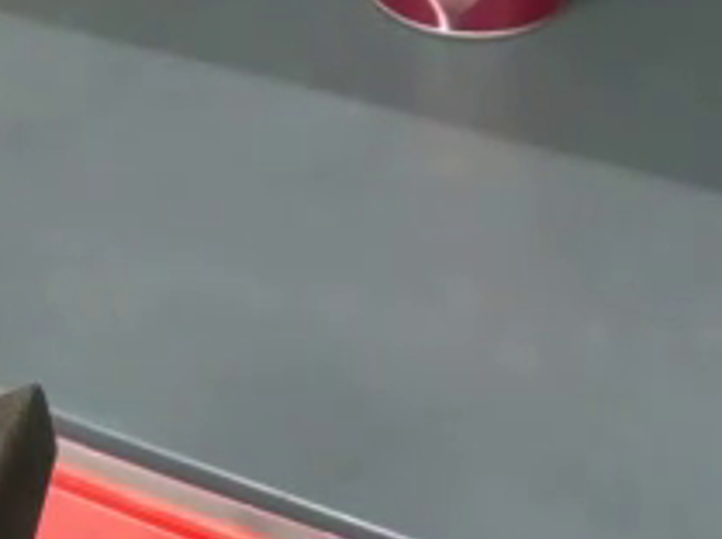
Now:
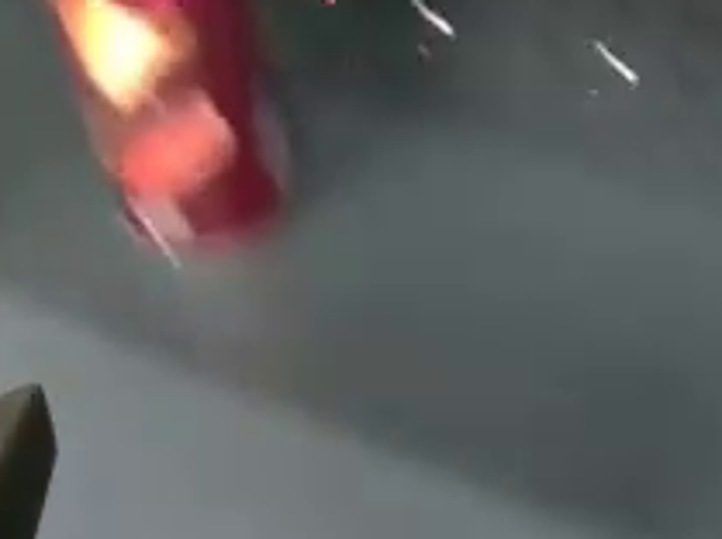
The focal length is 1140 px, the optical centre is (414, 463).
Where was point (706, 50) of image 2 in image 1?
out of view
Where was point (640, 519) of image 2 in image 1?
out of view
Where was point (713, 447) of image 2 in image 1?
out of view
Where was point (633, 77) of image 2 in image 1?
out of view
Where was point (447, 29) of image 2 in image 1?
out of view
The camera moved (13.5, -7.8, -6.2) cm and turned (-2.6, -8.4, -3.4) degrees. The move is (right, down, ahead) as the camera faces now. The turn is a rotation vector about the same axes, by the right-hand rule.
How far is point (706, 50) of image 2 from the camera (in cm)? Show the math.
Same point in image 1: out of view, so can't triangulate
Estimated depth ≈ 36.1 cm
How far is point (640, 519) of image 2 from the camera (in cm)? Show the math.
Same point in image 1: out of view, so can't triangulate
Estimated depth ≈ 34.2 cm
